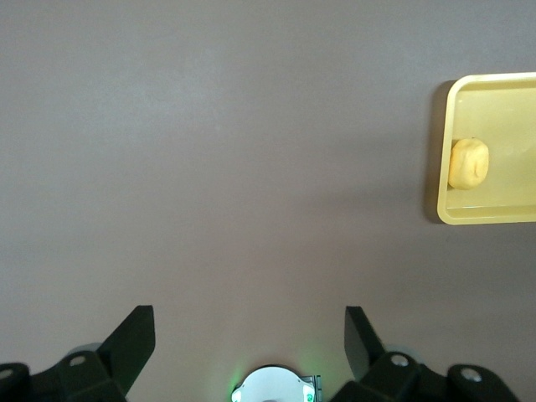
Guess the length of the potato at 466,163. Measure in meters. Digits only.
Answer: 0.088
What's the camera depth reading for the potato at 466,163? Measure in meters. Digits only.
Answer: 0.553
